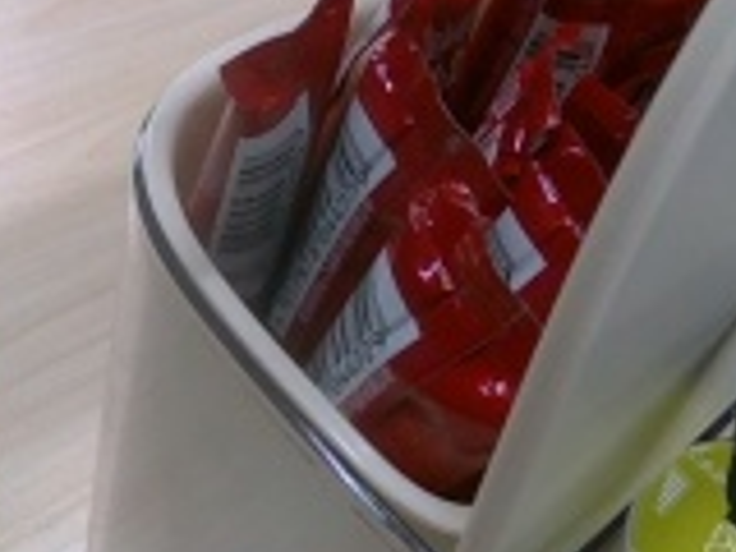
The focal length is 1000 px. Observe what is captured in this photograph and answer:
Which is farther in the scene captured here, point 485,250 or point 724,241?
point 485,250

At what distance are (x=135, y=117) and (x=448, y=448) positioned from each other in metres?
0.264

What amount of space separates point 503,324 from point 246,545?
49mm

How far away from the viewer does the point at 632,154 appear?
0.210 feet

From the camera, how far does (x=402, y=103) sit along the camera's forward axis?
11.3cm

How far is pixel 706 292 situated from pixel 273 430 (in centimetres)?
4.7

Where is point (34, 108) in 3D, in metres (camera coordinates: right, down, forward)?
(-0.113, -0.057, 0.326)

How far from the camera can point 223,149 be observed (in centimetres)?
11.0

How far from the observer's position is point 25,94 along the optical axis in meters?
0.329

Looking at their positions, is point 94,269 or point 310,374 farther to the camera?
point 94,269

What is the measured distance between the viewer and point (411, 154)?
0.111 m

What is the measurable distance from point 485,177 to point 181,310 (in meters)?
0.037

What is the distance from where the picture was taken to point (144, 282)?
122 mm

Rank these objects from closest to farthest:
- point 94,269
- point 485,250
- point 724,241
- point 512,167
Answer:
1. point 724,241
2. point 485,250
3. point 512,167
4. point 94,269

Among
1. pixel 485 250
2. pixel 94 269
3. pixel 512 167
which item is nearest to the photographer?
pixel 485 250

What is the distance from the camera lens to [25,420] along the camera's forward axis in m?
0.245

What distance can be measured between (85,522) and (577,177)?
0.541ft

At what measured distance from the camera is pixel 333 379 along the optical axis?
0.110 meters

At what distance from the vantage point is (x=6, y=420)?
9.60 inches

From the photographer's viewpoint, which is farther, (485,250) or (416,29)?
(416,29)

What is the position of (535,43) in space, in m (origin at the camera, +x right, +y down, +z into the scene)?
(0.024, -0.034, 0.152)

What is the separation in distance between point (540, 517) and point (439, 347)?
0.060 feet

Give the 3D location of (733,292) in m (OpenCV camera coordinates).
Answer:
(0.030, 0.001, 0.088)
